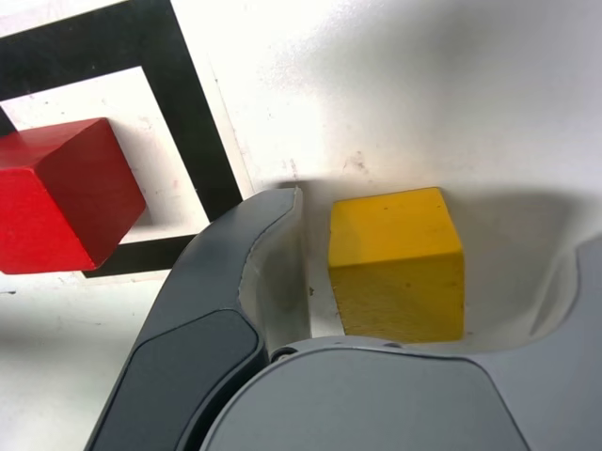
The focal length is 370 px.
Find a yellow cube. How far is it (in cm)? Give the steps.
Position in the image: (396, 263)
Opposite edges: (328, 265), (464, 265)
Apparent size = 464 - 328 = 136 px
Physical size: about 4.0 cm
Depth = focal length * physical size / apparent size = 370 * 4.0 / 136 = 10.9 cm
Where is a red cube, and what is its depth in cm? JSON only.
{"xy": [59, 193], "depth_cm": 11.2}
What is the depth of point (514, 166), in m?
0.13
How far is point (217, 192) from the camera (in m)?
0.15
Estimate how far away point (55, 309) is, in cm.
20.7
